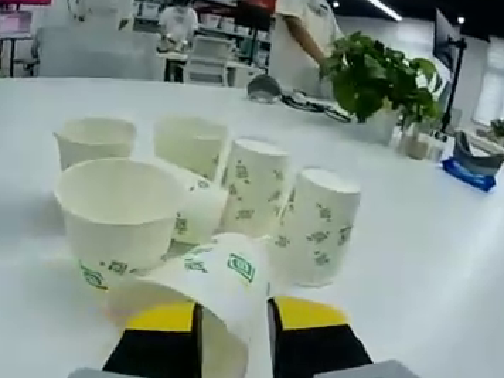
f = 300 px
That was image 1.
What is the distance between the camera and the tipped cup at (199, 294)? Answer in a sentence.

Relative to the camera, the tipped cup at (199, 294) sits at a depth of 11.8 centimeters.

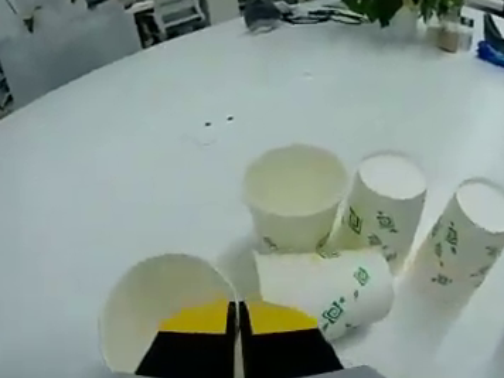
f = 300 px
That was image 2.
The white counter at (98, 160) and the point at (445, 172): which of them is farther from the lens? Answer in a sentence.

Out of the white counter at (98, 160) and the point at (445, 172), the one further from the camera is the white counter at (98, 160).

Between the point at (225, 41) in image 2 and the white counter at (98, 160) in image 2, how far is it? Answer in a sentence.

The white counter at (98, 160) in image 2 and the point at (225, 41) in image 2 sit about 56.2 centimeters from each other.

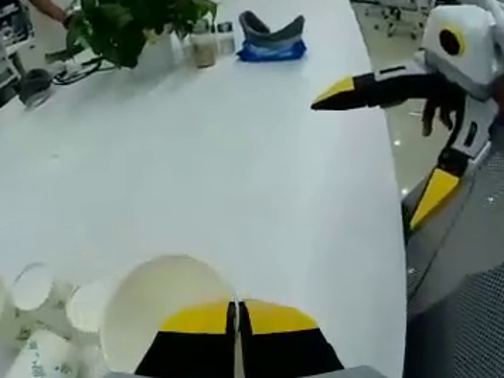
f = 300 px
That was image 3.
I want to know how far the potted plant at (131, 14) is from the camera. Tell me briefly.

The depth of the potted plant at (131, 14) is 54.6 centimeters.

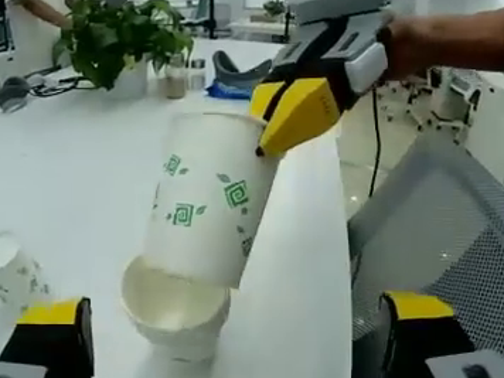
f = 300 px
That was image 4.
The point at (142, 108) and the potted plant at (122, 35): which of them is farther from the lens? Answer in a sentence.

In terms of distance to the camera, between the point at (142, 108) and the potted plant at (122, 35) the larger belongs to the point at (142, 108).

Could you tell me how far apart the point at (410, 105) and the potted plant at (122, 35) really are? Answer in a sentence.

The real-world distance between the point at (410, 105) and the potted plant at (122, 35) is approximately 350.3 centimeters.

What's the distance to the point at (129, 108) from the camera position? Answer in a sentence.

The distance from the camera to the point at (129, 108) is 72.3 centimeters.

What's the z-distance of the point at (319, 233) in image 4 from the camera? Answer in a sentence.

The point at (319, 233) in image 4 lies at roughly 38.7 centimeters from the camera.

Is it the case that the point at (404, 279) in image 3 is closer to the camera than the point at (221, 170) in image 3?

yes

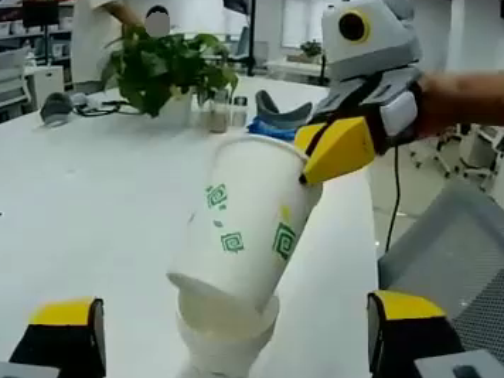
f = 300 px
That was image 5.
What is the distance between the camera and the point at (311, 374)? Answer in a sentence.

Along the camera's viewing axis, the point at (311, 374) is 25.4 centimeters out.

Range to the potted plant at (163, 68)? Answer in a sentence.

The potted plant at (163, 68) appears at a camera distance of 69.1 centimeters.

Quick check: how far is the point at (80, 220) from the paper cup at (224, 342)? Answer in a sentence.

The real-world distance between the point at (80, 220) and the paper cup at (224, 342) is approximately 36.6 centimeters.

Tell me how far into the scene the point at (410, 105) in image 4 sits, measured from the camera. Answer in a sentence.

The point at (410, 105) in image 4 appears at a camera distance of 320.0 centimeters.

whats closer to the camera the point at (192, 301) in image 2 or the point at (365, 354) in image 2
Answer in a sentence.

When the point at (192, 301) in image 2 and the point at (365, 354) in image 2 are compared by distance to the camera, the closer is the point at (192, 301) in image 2.

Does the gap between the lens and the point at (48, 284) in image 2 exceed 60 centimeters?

no

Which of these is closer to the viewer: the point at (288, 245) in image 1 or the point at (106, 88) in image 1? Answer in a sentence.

Between the point at (288, 245) in image 1 and the point at (106, 88) in image 1, the lens is nearest to the point at (288, 245) in image 1.

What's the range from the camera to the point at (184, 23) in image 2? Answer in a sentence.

The point at (184, 23) in image 2 has a depth from the camera of 254.9 centimeters.

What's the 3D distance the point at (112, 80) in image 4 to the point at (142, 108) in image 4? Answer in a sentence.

The vector from the point at (112, 80) in image 4 to the point at (142, 108) in image 4 has a length of 12.2 centimeters.

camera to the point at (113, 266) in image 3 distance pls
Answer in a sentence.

The camera is separated from the point at (113, 266) in image 3 by 32.4 centimeters.

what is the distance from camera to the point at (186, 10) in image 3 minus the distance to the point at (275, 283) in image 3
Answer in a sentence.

From the camera, the point at (186, 10) in image 3 is more distant than the point at (275, 283) in image 3 by 32.3 centimeters.

